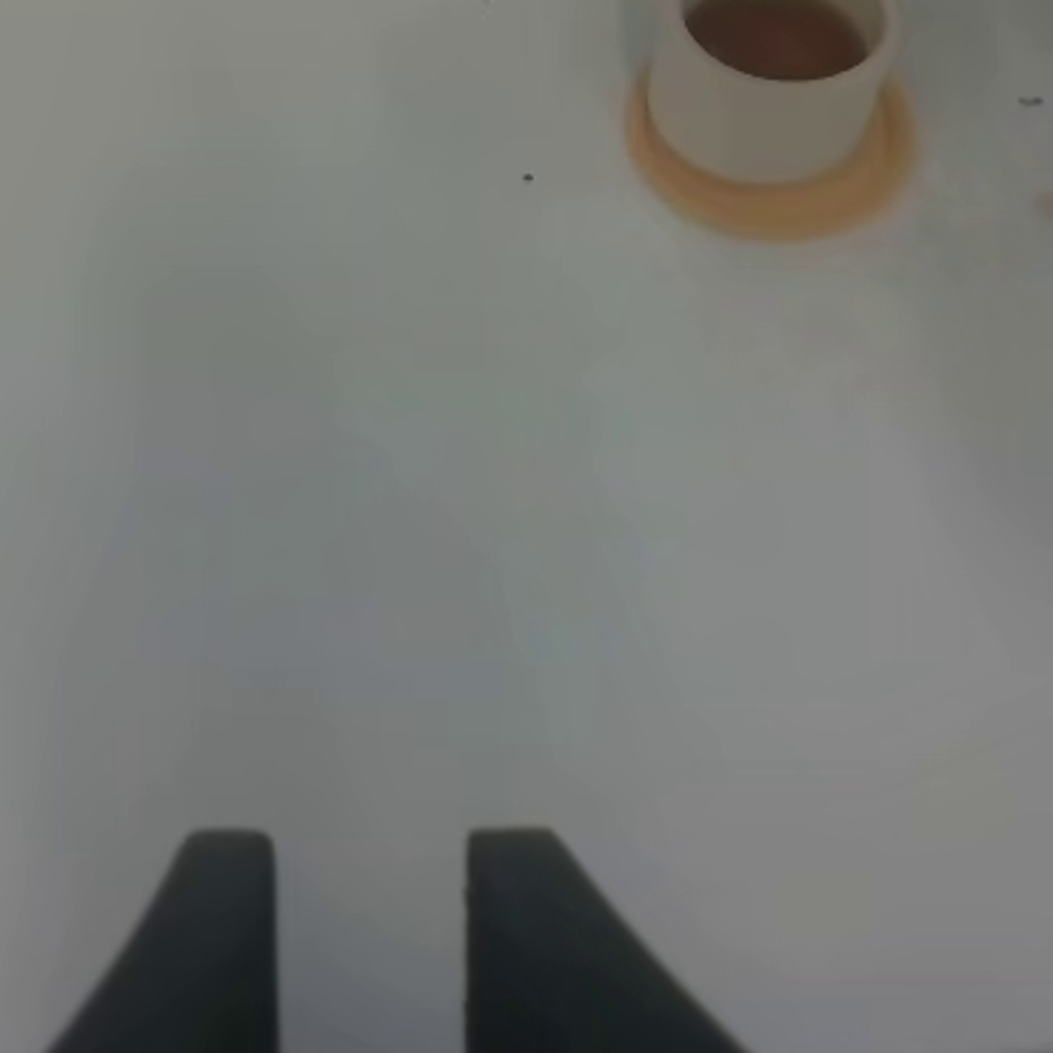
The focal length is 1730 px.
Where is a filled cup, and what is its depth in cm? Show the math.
Pixel: (780, 47)
Opposite edges: (663, 25), (878, 100)
Size in the image = √((878 - 663)² + (100 - 25)²) = 228 px
Actual size ≈ 5.5 cm
Depth = focal length · actual size / size in the image = 1730 · 5.5 / 228 = 41.7 cm
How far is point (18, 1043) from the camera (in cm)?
37.3
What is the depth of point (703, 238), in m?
0.45
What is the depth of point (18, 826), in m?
0.39
